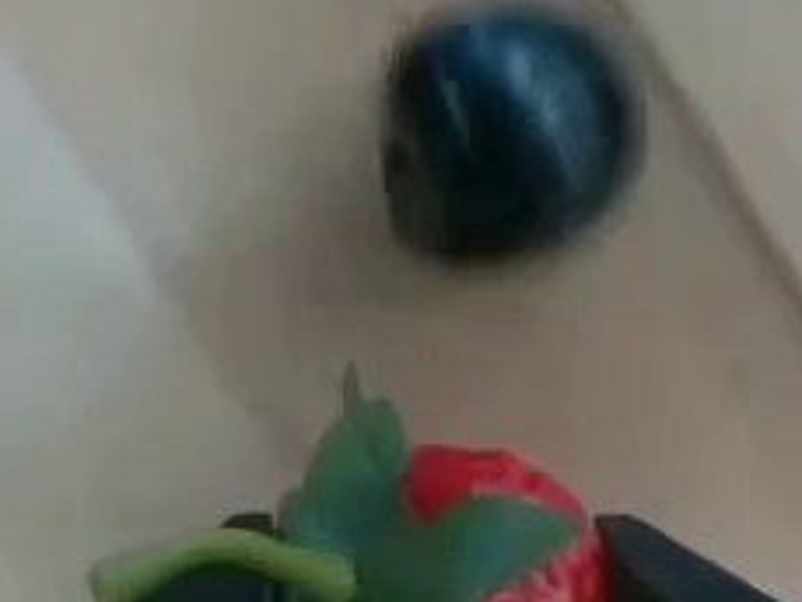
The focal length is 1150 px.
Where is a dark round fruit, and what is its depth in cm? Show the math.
Pixel: (509, 134)
Edge pixels: (511, 5), (511, 253)
Size in pixels = 253 − 5 = 248 px
Actual size ≈ 2.3 cm
Depth = focal length × actual size ÷ size in pixels = 1150 × 2.3 ÷ 248 = 10.7 cm
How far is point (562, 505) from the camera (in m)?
0.094
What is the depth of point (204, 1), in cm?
11.4
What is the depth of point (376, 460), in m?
0.098
